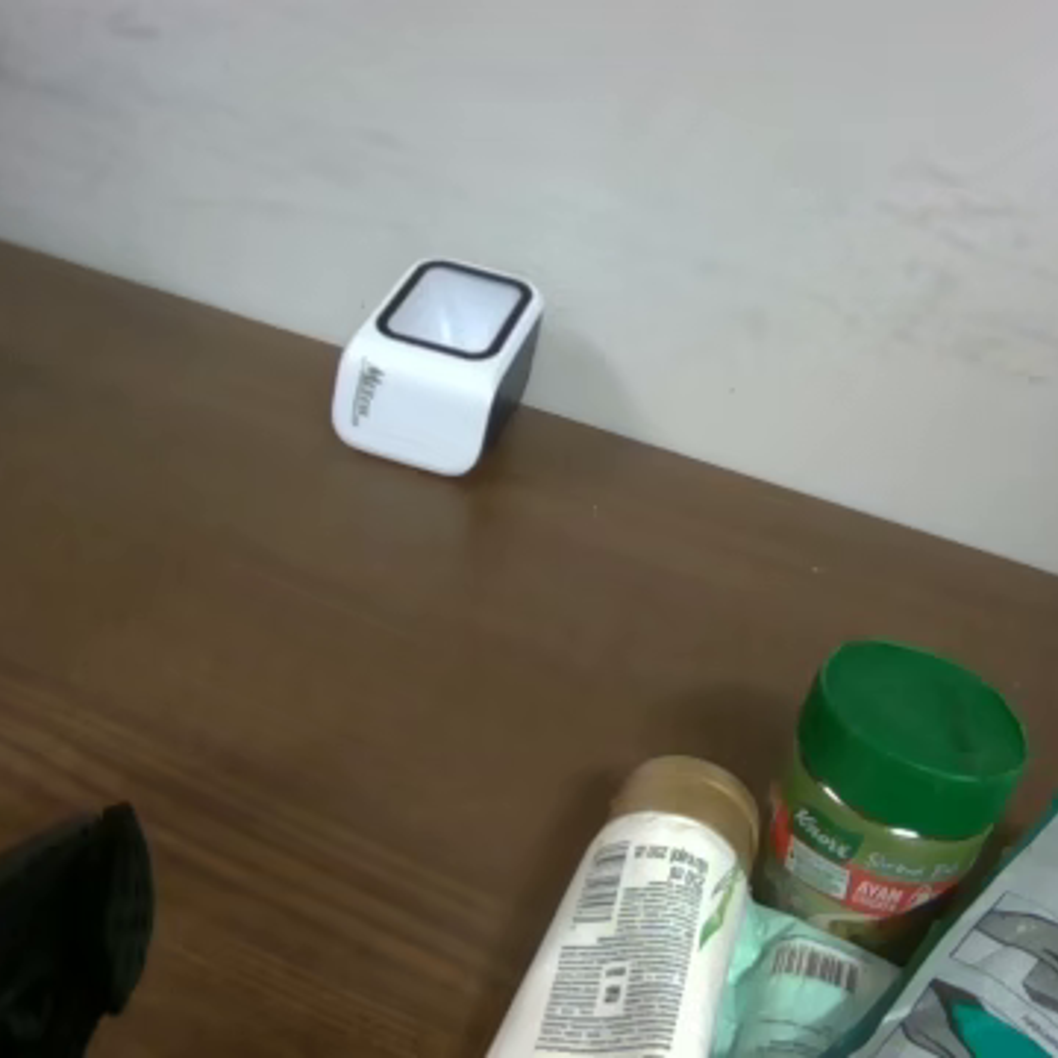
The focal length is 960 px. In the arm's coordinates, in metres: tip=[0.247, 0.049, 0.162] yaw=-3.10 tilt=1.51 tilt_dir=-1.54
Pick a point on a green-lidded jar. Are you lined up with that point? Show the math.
Green-lidded jar: at (889, 794)
Spot straight below the gripper: below the picture
Gap right in the picture ≈ 0.103 m
Gap up in the picture ≈ 0.135 m
Picture right, in the arm's axes = (cos(yaw), sin(yaw)) = (cos(-3.10), sin(-3.10)) = (-0.999, -0.042)
Picture up, in the arm's axes = (-sin(yaw), cos(yaw)) = (0.042, -0.999)
Move = gap right · picture right + gap up · picture up = 0.103 · (-0.999, -0.042) + 0.135 · (0.042, -0.999) = (-0.097, -0.139) m
Goal = tip + move = (0.247, 0.049) + (-0.097, -0.139) = (0.150, -0.090) m
Distance to move = √((-0.097)² + (-0.139)²) = 0.169 m
Lined up (within 0.02 m)? 0.169 ≥ 0.02, so no
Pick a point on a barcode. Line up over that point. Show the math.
Barcode: at (609, 862)
Spot straight below the gripper: below the picture
Gap right in the picture ≈ 0.029 m
Gap up in the picture ≈ 0.125 m
Picture right, in the arm's axes = (cos(yaw), sin(yaw)) = (cos(-3.10), sin(-3.10)) = (-0.999, -0.042)
Picture up, in the arm's axes = (-sin(yaw), cos(yaw)) = (0.042, -0.999)
Move = gap right · picture right + gap up · picture up = 0.029 · (-0.999, -0.042) + 0.125 · (0.042, -0.999) = (-0.024, -0.126) m
Goal = tip + move = (0.247, 0.049) + (-0.024, -0.126) = (0.223, -0.077) m
Distance to move = √((-0.024)² + (-0.126)²) = 0.128 m
Lined up to begin with (within 0.02 m)? 0.128 ≥ 0.02, so no
